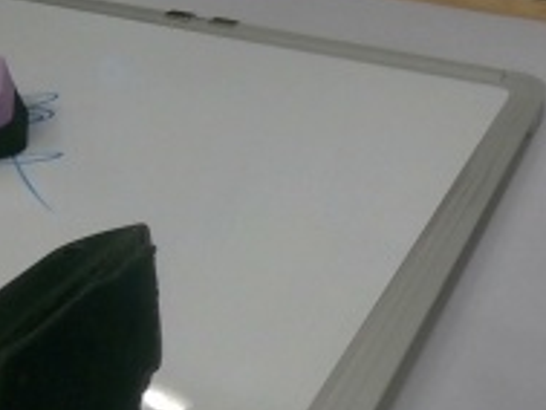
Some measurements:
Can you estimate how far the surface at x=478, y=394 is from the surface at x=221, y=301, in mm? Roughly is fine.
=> about 87 millimetres
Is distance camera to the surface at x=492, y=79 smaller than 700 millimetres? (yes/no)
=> yes
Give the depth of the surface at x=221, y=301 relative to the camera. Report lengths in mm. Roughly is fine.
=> about 211 millimetres
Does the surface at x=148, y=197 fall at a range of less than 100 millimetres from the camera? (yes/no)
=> no
